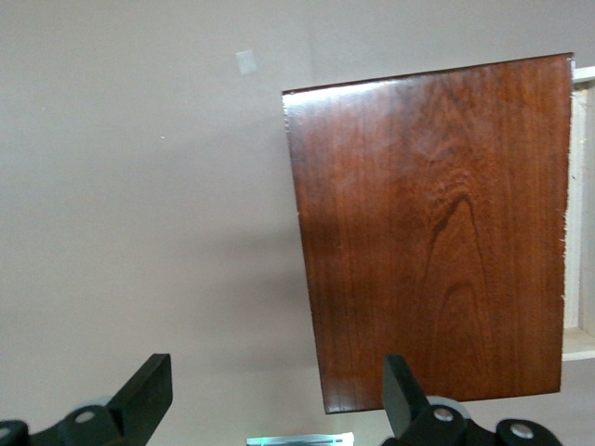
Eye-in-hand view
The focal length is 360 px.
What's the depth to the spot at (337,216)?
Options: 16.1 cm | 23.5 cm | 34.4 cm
34.4 cm
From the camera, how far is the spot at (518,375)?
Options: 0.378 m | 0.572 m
0.378 m
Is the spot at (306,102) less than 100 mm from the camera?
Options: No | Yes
No
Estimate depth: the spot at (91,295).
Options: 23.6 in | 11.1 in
23.6 in
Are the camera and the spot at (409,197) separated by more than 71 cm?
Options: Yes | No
No
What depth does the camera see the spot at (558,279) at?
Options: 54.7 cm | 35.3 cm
35.3 cm
